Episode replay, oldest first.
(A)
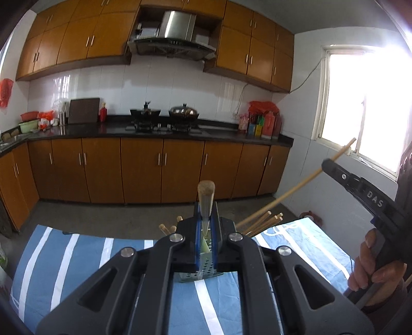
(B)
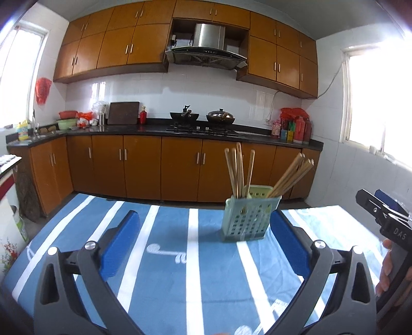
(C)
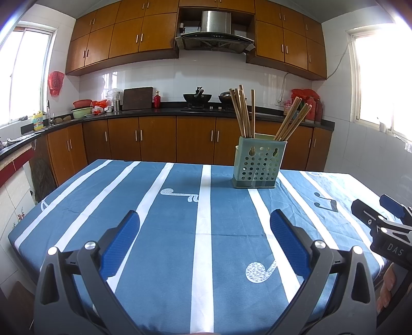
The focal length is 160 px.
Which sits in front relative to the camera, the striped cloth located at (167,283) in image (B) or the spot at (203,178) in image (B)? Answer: The striped cloth located at (167,283) in image (B).
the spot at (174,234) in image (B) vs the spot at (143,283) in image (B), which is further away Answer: The farther one is the spot at (174,234) in image (B).
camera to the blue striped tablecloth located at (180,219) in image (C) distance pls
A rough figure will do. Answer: Approximately 0.3 m.
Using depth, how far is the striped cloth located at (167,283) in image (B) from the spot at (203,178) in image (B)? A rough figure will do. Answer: Just about 1.3 m.
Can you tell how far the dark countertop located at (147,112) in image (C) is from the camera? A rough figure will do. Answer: 1.4 m from the camera.
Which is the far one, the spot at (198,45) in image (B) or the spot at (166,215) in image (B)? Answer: The spot at (198,45) in image (B), it's more distant.
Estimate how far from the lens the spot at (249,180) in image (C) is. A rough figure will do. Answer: Depth: 0.4 m.
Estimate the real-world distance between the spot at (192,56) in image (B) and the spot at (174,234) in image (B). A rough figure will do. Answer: I'd say 1.6 m.
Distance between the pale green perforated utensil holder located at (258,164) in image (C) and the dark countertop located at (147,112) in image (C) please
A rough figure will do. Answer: ~1.3 m
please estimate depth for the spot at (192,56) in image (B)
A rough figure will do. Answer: Maybe 1.3 m.
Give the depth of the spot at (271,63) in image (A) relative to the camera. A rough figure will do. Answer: 1.5 m from the camera.
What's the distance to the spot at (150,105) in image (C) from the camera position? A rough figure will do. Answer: The camera is 1.8 m from the spot at (150,105) in image (C).
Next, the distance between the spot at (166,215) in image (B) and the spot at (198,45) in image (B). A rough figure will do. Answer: It comes to 1.7 m.
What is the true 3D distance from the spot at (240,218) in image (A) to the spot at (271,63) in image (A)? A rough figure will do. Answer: Close to 1.8 m.
